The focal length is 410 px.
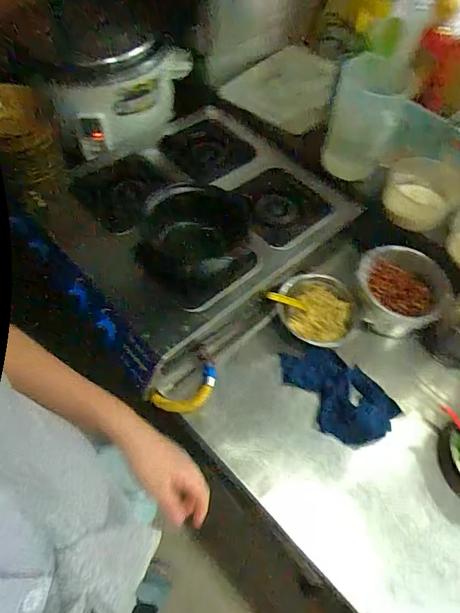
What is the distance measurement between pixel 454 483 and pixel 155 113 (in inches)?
36.55

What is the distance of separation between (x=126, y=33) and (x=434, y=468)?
990mm

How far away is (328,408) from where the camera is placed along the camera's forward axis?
0.732m

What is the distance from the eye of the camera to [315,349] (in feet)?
2.531

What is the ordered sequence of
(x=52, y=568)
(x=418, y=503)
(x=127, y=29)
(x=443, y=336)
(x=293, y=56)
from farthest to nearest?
(x=293, y=56) → (x=127, y=29) → (x=443, y=336) → (x=418, y=503) → (x=52, y=568)

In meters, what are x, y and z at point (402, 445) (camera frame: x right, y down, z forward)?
(0.294, 0.237, 0.697)

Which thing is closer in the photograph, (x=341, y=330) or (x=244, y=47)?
(x=341, y=330)

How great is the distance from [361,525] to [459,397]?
0.946ft

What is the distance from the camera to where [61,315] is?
671 millimetres

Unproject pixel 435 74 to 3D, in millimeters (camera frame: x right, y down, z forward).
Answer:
(359, -404, 710)

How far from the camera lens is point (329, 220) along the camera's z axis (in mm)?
839

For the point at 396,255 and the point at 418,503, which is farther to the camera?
the point at 396,255

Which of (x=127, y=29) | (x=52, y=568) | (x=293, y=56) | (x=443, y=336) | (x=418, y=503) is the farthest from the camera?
(x=293, y=56)

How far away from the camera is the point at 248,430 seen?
0.712 m

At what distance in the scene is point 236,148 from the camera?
0.925 m

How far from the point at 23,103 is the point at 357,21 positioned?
69.6cm

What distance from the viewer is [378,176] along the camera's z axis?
33.39 inches

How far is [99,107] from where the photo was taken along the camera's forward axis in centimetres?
85.8

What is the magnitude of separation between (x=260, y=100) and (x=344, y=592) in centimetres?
103.5

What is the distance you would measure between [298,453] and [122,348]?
349 mm

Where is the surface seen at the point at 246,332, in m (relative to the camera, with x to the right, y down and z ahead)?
(0.031, 0.049, 0.775)

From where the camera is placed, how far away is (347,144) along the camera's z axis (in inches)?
33.21

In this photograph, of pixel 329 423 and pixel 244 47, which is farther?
pixel 244 47
